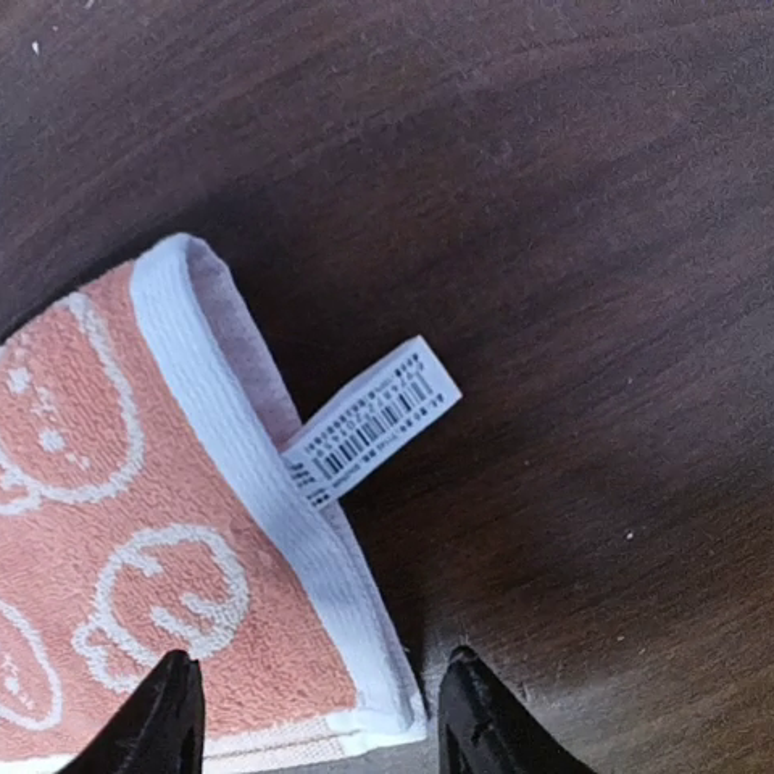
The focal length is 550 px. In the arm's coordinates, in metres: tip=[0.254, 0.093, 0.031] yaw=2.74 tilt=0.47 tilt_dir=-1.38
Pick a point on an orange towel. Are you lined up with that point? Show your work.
Orange towel: pixel (44, 532)
Where the gripper would land: (337, 641)
Gap right in the picture ≈ -0.075 m
Gap up in the picture ≈ 0.018 m
Picture right, in the arm's axes = (cos(yaw), sin(yaw)) = (cos(2.74), sin(2.74)) = (-0.920, 0.391)
Picture up, in the arm's axes = (-sin(yaw), cos(yaw)) = (-0.391, -0.920)
Move = gap right × picture right + gap up × picture up = -0.075 × (-0.920, 0.391) + 0.018 × (-0.391, -0.920) = (0.062, -0.046) m
New position = tip + move = (0.254, 0.093) + (0.062, -0.046) = (0.316, 0.047) m
Distance to move = √(0.062² + (-0.046)²) = 0.077 m
Lined up (within 0.02 m)? 0.077 ≥ 0.02, so no
